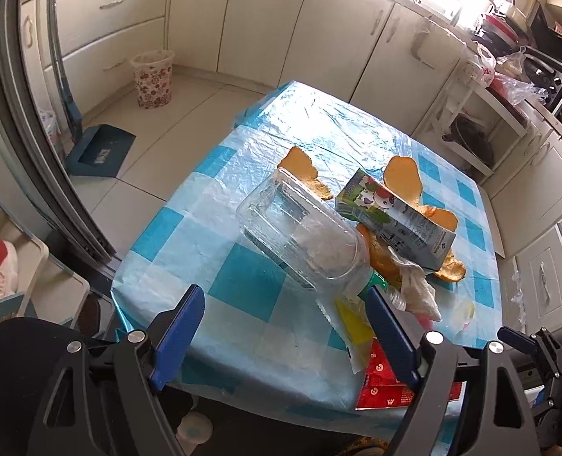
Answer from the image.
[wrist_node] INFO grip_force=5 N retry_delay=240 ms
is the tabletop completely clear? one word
No
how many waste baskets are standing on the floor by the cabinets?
There is one waste basket.
In terms of depth, which comes first from the camera: the point at (222, 266) or the spot at (187, 53)? Answer in JSON.
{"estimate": "point at (222, 266)"}
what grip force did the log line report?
5 N
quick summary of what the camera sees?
A kitchen table with a blue and white plastic cover holds a clear plastic container, packets and other mixed items, with dark gripper fingers at the bottom of the view.
Is it the spot at (235, 218) or the spot at (234, 316) that's farther from the camera? Answer in JSON.
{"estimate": "spot at (235, 218)"}
Estimate how far from the lens the spot at (387, 115) is. (Unit: cm) Roughly is fine. Answer in JSON.
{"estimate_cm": 102}
